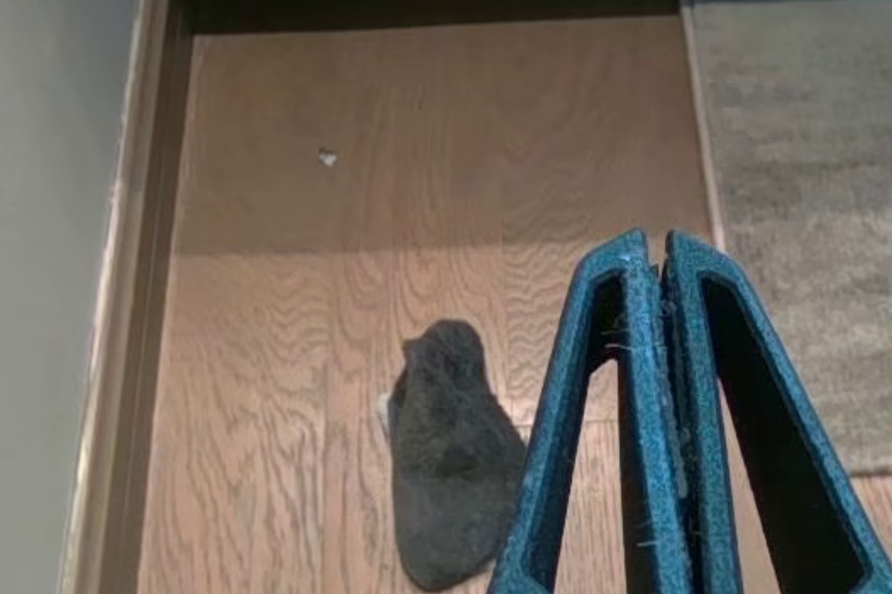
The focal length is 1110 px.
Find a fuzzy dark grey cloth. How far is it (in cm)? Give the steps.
Position in the image: (459, 451)
Edge pixels: (450, 320), (465, 580)
Size in pixels = √((465 - 450)² + (580 - 320)²) = 260 px
Real size ≈ 16.2 cm
Depth = focal length · real size / size in pixels = 1110 · 16.2 / 260 = 69.2 cm
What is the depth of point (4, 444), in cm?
55.9
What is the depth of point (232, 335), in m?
0.770
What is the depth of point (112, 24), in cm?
74.7
